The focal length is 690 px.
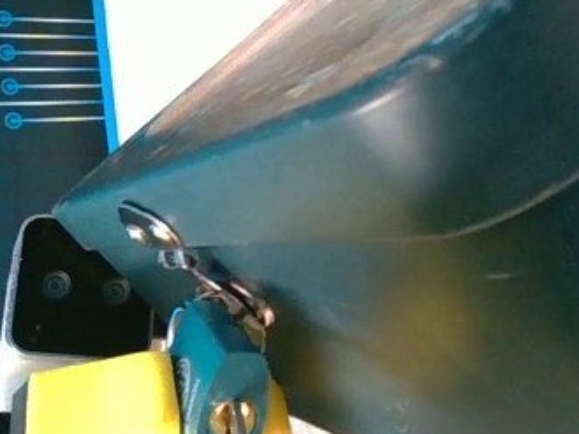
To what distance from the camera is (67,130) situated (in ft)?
2.410

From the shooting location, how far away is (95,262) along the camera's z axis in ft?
0.679

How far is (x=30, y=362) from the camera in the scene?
0.634 feet

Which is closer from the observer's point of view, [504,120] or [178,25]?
[504,120]

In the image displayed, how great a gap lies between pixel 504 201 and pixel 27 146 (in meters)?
0.719

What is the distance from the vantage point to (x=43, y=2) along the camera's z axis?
0.738 m

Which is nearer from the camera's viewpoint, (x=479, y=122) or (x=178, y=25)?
(x=479, y=122)

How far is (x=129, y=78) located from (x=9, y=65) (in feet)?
0.569

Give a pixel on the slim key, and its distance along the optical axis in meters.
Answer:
[240,420], 0.113 meters

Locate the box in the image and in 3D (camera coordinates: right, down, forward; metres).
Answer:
(498, 155), at (0.017, -0.005, 0.059)

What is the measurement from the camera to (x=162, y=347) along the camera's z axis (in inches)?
8.31

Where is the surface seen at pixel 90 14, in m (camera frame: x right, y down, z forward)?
(-0.222, -0.225, 0.760)

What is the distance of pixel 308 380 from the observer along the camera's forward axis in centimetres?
12.9

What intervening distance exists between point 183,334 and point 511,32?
8.6 centimetres

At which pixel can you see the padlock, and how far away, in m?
(210, 364), 0.111 m

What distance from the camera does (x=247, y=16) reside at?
1.318 feet

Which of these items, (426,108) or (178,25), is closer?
(426,108)

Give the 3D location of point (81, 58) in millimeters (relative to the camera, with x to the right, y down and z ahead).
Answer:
(-229, -174, 750)

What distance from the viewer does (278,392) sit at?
0.142m
